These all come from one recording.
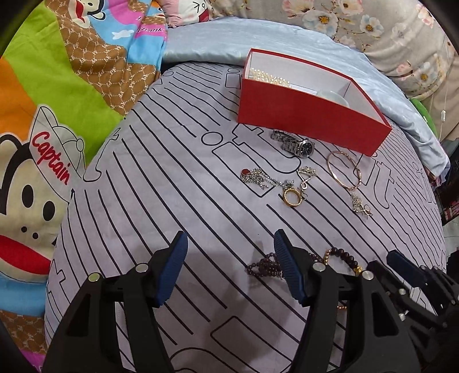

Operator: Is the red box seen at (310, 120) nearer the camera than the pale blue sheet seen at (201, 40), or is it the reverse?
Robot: the red box
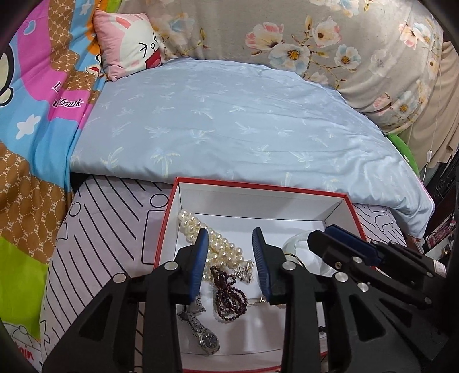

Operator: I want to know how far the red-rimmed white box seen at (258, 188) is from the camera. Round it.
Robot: 20 centimetres
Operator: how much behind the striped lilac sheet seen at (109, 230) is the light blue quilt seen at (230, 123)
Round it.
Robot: 15 centimetres
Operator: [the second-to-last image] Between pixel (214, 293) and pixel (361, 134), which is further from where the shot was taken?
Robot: pixel (361, 134)
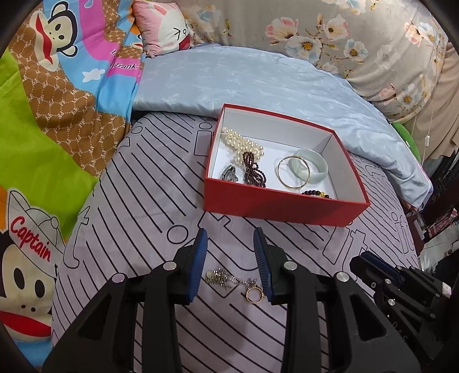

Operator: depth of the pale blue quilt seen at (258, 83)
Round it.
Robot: 47 centimetres
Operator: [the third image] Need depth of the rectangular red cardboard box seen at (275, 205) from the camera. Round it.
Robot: 20 centimetres
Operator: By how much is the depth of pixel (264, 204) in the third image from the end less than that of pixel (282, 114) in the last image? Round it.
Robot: 13 centimetres
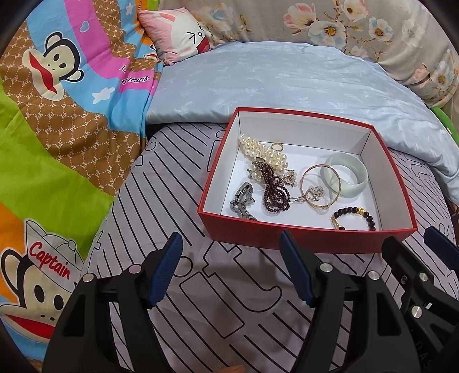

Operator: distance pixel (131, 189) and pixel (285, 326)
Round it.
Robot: 28 centimetres
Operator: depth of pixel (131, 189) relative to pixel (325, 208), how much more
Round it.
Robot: 5 centimetres
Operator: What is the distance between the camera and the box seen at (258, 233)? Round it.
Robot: 15 centimetres
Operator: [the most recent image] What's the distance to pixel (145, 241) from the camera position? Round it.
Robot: 20 centimetres
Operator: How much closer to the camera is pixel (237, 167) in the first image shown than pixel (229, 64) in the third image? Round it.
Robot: 38 centimetres
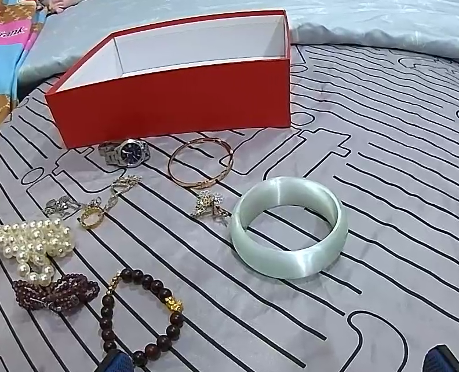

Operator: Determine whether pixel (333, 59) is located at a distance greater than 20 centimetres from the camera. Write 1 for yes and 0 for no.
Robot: 1
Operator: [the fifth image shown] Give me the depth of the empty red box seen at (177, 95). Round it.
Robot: 30 centimetres
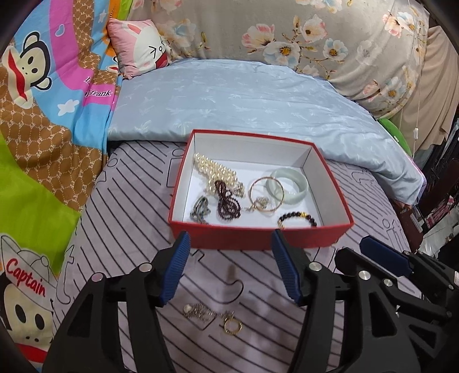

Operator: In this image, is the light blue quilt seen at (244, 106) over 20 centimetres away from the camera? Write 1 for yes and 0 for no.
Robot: 1
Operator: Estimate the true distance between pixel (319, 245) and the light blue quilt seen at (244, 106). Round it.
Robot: 39 centimetres
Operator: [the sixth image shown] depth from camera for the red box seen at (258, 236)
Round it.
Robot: 19 centimetres
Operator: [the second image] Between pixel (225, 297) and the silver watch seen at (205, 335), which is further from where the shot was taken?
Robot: pixel (225, 297)
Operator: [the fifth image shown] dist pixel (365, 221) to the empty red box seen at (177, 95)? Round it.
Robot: 19 centimetres
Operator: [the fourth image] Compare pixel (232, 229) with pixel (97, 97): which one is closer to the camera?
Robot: pixel (232, 229)
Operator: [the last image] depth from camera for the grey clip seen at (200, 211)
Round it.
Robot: 25 centimetres
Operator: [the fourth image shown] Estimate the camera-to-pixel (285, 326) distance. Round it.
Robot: 13 centimetres
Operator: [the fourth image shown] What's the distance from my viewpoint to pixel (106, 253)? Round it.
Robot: 19 centimetres
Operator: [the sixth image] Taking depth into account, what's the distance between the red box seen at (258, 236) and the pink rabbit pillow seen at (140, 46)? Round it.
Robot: 90 centimetres
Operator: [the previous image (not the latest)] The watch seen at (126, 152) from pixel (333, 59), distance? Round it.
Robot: 28 centimetres
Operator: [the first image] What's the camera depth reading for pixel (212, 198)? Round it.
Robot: 17 centimetres
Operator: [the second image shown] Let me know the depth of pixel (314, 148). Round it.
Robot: 34 centimetres
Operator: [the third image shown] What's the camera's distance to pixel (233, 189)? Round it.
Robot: 18 centimetres
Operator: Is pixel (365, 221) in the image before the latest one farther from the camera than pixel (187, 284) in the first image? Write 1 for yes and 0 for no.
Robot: 1
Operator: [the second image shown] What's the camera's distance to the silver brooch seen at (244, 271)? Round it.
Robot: 19 centimetres
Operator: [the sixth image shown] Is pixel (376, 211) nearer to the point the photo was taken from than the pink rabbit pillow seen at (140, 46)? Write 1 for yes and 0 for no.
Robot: 1
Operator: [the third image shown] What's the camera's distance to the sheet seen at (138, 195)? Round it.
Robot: 22 centimetres
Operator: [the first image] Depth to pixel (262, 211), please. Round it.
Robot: 17 centimetres
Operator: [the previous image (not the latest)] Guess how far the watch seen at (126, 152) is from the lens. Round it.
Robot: 31 centimetres
